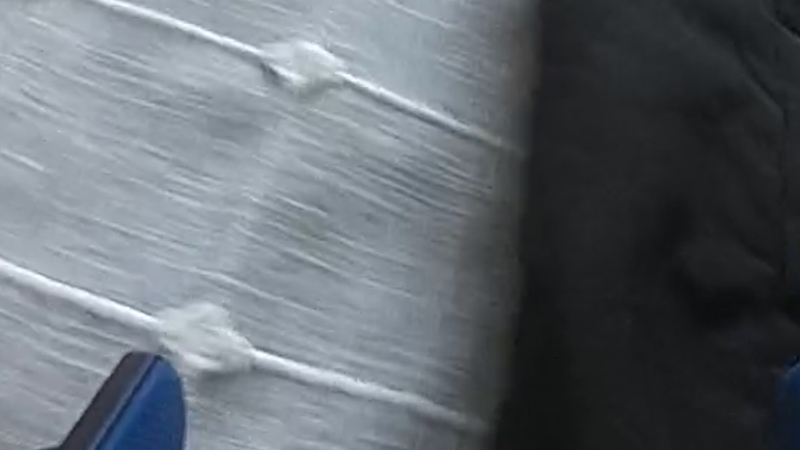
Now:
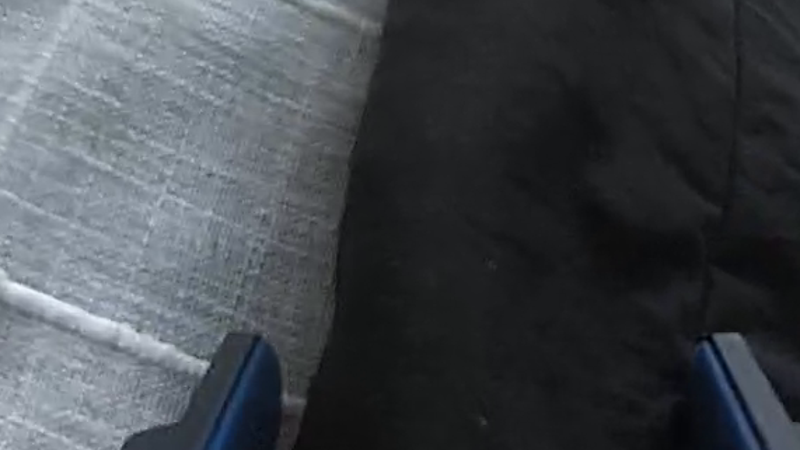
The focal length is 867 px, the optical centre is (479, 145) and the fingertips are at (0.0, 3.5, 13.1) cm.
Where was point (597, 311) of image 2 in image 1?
[689, 350]
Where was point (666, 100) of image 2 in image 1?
[731, 195]
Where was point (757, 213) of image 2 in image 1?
out of view
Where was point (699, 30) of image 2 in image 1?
[755, 139]
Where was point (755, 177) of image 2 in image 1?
out of view
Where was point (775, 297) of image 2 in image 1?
out of view
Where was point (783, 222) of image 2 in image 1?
out of view
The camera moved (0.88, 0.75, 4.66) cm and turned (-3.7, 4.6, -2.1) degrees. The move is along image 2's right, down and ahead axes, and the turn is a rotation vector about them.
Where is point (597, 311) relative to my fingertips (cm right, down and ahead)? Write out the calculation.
In image 1: (689, 350)
Lens distortion: too large to triangulate
Estimated depth ≈ 12.0 cm
Right of the camera = (x − centre x) × depth / focal length = (597 − 479) × 12.0 / 867 = 1.6 cm
Down from the camera = (y − centre y) × depth / focal length = (311 − 145) × 12.0 / 867 = 2.3 cm
From the fingertips = (right, down, depth) − fingertips = (1.6, 2.3, 12.0) − (0.0, 3.5, 13.1) = (1.6, -1.2, -1.1) cm
Is that point where the fingertips would close? maybe
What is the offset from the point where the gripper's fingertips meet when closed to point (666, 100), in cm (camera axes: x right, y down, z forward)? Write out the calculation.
In image 1: (731, 195)
Lens distortion: small
With the camera's turn undone = (731, 195) rotated by (3.7, -4.6, 2.1) degrees = (656, 146)
Parallax in y = 146 − 100 = 46 px
Pixels from centre = 146 − 145 = 1 px
Depth = (focal length × move down − pixels from centre × move ahead) / parallax = (867 × 0.75 − 1 × 4.66) / 46 = (650.25 − 4.66) / 46 = 645.59 / 46 = 14.0 cm
Right of the camera = (x − centre x) × depth / focal length = (666 − 479) × 14.0 / 867 = 3.0 cm
Down from the camera = (y − centre y) × depth / focal length = (100 − 145) × 14.0 / 867 = -0.7 cm
From the fingertips = (right, down, depth) − fingertips = (3.0, -0.7, 14.0) − (0.0, 3.5, 13.1) = (3.0, -4.2, 0.9) cm
Is that point where the fingertips would close? no
